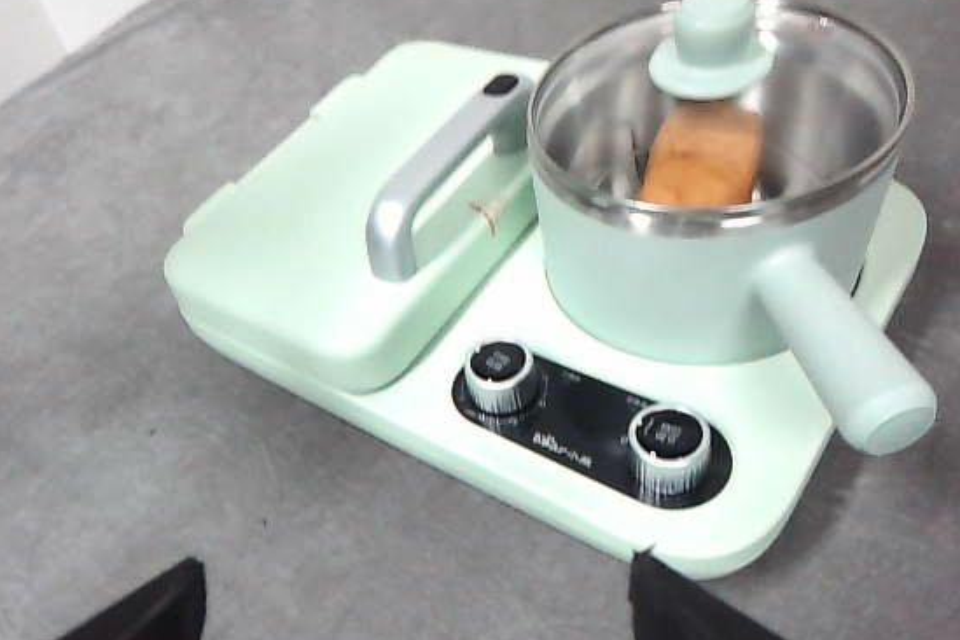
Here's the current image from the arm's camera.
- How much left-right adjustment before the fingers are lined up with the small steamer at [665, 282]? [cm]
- 10.5 centimeters right
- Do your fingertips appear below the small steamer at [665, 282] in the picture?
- Yes
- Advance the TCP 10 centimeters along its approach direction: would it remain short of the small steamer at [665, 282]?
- Yes
